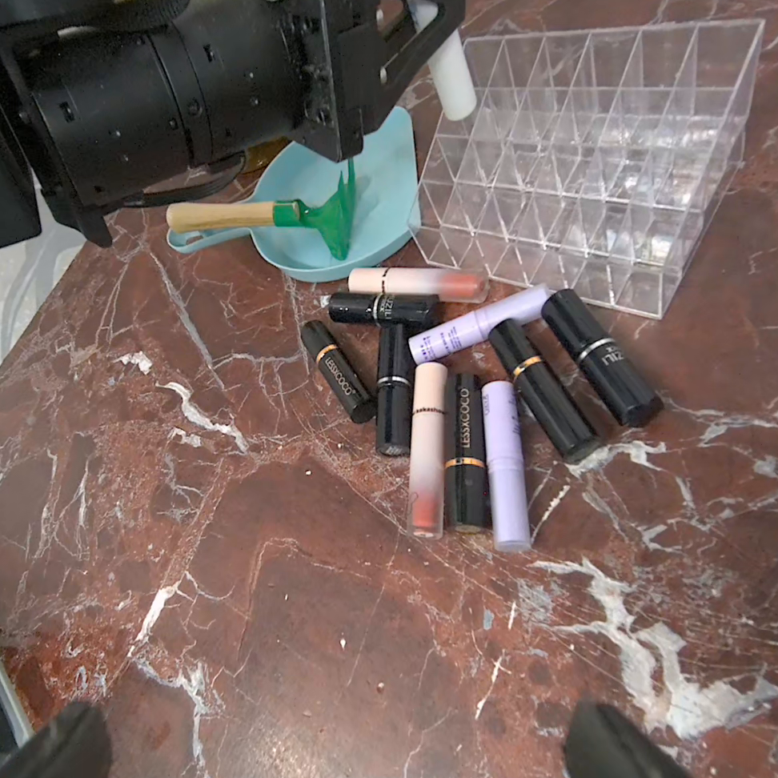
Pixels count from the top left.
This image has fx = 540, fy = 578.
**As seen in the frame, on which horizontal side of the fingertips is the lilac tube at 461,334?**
Right.

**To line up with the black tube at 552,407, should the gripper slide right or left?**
Right.

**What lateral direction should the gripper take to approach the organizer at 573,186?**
Right.

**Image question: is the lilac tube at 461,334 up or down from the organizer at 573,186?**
Down.

